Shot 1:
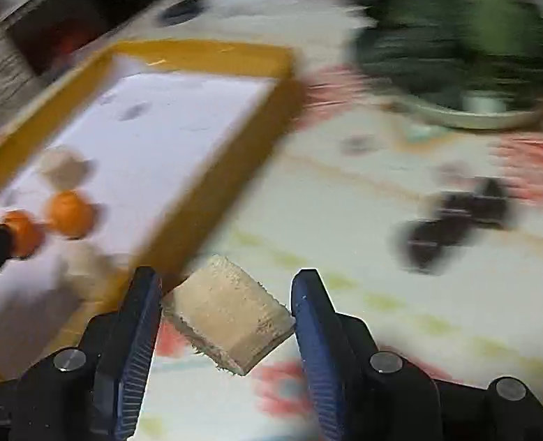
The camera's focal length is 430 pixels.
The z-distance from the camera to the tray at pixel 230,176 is 27.4 cm.
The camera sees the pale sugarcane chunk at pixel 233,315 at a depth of 11.2 cm.
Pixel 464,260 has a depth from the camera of 22.0 cm.
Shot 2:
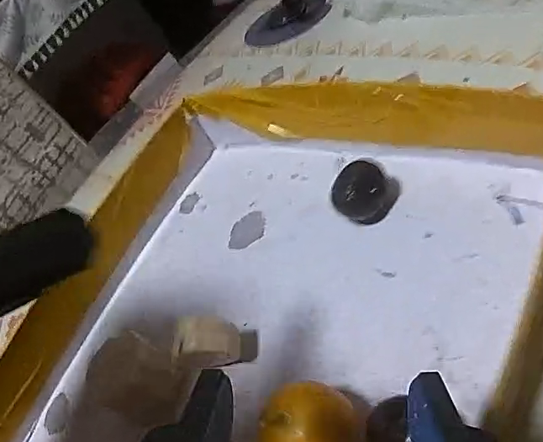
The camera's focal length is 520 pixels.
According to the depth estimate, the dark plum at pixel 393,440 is 14.9 cm from the camera.
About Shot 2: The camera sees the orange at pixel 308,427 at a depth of 15.4 cm.
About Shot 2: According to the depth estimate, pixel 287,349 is 21.0 cm from the camera.
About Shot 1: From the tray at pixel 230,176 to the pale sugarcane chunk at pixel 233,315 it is 17.1 cm.
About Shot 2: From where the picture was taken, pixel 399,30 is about 33.2 cm away.
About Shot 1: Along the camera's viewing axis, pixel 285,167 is 29.7 cm out.
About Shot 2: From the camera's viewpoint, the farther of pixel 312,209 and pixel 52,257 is pixel 312,209.
